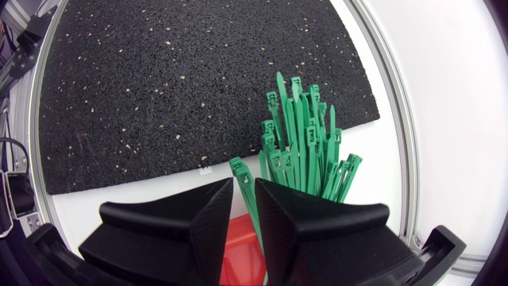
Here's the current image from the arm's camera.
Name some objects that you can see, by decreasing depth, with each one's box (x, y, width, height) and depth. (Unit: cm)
- red plastic bin: [220, 214, 46, 71]; 19.8 cm
- black speckled rubber mat: [40, 0, 339, 194]; 18.4 cm

